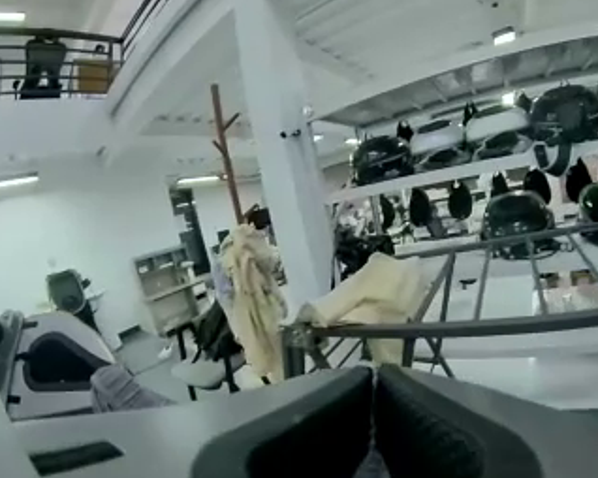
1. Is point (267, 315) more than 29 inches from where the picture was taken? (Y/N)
Y
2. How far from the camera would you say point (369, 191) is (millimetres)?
About 1247 millimetres
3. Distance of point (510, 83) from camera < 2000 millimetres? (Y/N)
Y
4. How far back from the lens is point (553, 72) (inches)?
About 37.5 inches
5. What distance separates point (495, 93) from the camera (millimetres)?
About 1202 millimetres
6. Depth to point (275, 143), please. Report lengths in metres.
About 1.416 metres
